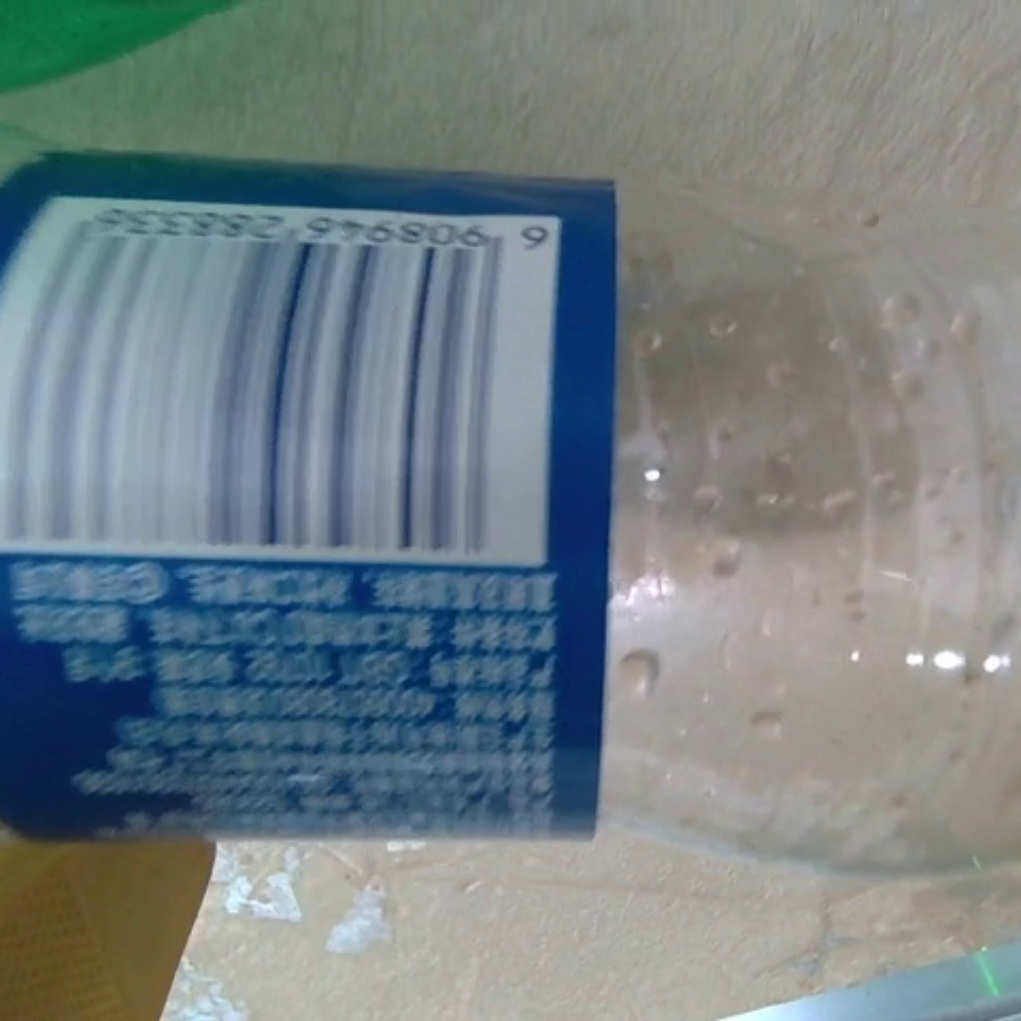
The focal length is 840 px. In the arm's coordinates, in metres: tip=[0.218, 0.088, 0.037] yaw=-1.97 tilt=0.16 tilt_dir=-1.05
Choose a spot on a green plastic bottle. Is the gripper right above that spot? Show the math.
Green plastic bottle: pixel (3, 43)
Where the gripper would land: (608, 677)
Offset right in the image ≈ -0.062 m
Offset up in the image ≈ 0.080 m
Image right, in the arm's axes = (cos(yaw), sin(yaw)) = (cos(-1.97), sin(-1.97)) = (-0.389, -0.921)
Image up, in the arm's axes = (-sin(yaw), cos(yaw)) = (0.921, -0.389)
Move = offset right × image right + offset up × image up = -0.062 × (-0.389, -0.921) + 0.080 × (0.921, -0.389) = (0.098, 0.026) m
Target = tip + move = (0.218, 0.088) + (0.098, 0.026) = (0.316, 0.114) m
Distance to move = √(0.098² + 0.026²) = 0.101 m
Lined up (within 0.02 m)? 0.101 ≥ 0.02, so no
